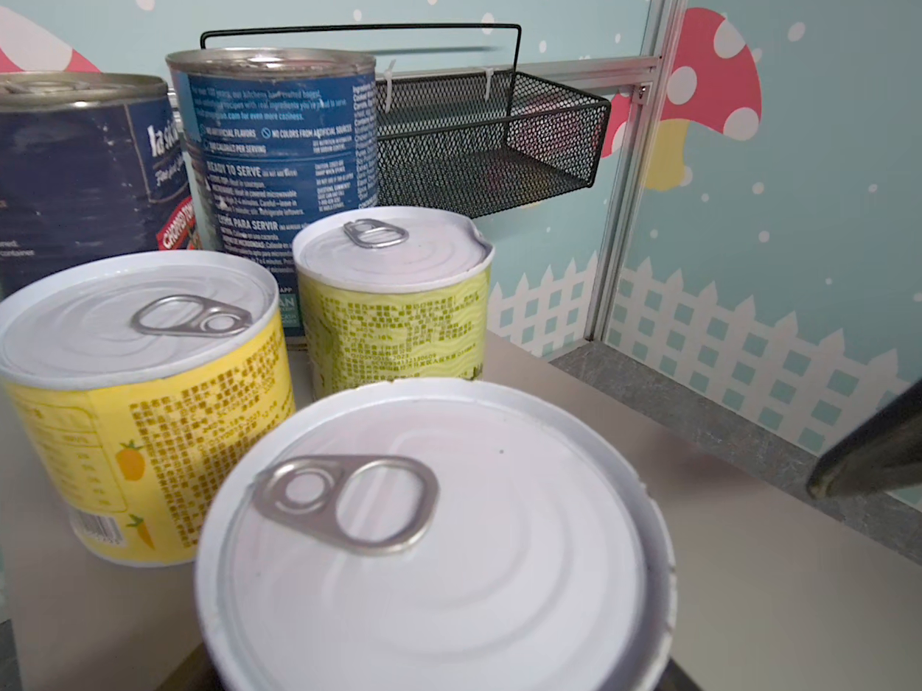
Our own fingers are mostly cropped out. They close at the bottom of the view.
[request] Tell me how much farther the gripper must advance to line up with the yellow short can at (138, 356). Answer in a sentence.
[reply] The approach-axis offset between the TCP and the yellow short can at (138, 356) is 5.3 cm.
[request] Relative to my fingertips, how far to the side is the silver pull-tab lid at (305, 513)? Answer in a sentence.
[reply] To line the gripper up with the silver pull-tab lid at (305, 513), it needs to move 1.8 cm to the left.
[request] What's the left-right separation from the fingertips to the yellow short can at (138, 356)? Answer in a sentence.
[reply] The side offset from the fingertips to the yellow short can at (138, 356) works out to 7.0 cm to the left.
[request] Can you tell how far the silver pull-tab lid at (305, 513) is from the camera? Answer in a sentence.
[reply] From the lens, the silver pull-tab lid at (305, 513) is about 7.9 cm away.
